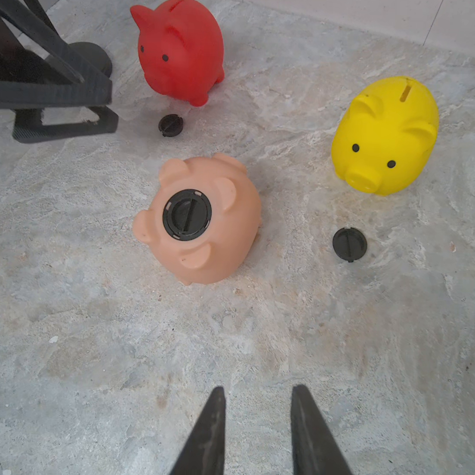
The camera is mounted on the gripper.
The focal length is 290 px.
Q1. If the red piggy bank seen at column 180, row 34 stays put and the yellow piggy bank seen at column 387, row 129 is nudged so they separate, which way is the yellow piggy bank seen at column 387, row 129 nudged, right or left, as the camera sees it?
A1. Right

Q2. Which side of the yellow piggy bank seen at column 387, row 129 would I tap, left or right as seen in the image, to move it closer to the red piggy bank seen at column 180, row 34?
A2. Right

